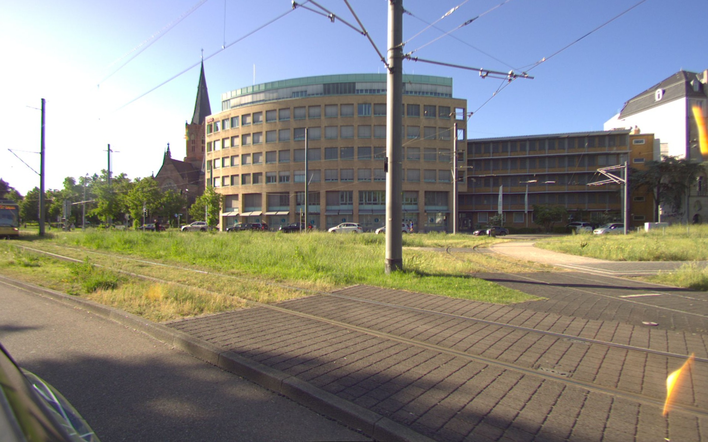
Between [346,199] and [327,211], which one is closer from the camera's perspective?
[327,211]

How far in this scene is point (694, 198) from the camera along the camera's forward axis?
179ft

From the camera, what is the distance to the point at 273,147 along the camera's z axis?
209 feet

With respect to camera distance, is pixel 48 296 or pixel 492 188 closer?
pixel 48 296

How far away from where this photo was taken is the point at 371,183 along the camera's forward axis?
60438mm

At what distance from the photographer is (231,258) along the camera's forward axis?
45.8ft

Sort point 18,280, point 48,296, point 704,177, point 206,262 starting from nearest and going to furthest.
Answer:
point 48,296 → point 18,280 → point 206,262 → point 704,177

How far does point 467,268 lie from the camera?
34.7 feet

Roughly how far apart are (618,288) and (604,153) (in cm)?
6627

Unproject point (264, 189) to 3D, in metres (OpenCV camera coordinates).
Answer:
(-14.71, -5.20, 64.39)

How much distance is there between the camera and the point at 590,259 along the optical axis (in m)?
12.9

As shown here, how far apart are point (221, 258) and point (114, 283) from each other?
579 cm

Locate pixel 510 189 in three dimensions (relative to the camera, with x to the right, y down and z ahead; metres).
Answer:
(28.97, -5.23, 65.58)

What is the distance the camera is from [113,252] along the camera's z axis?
1765 centimetres

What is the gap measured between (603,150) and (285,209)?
54428 millimetres

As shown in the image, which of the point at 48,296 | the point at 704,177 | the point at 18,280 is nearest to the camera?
the point at 48,296

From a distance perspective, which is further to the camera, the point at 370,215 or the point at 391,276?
the point at 370,215

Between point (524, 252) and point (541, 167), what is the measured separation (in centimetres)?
5514

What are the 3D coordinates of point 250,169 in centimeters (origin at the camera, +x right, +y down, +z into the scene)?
(-1758, -880, 6581)

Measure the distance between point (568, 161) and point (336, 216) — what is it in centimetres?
4069

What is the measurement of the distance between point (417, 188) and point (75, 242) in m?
48.0

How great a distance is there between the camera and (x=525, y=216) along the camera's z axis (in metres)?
65.0

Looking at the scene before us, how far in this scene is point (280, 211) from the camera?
63966mm
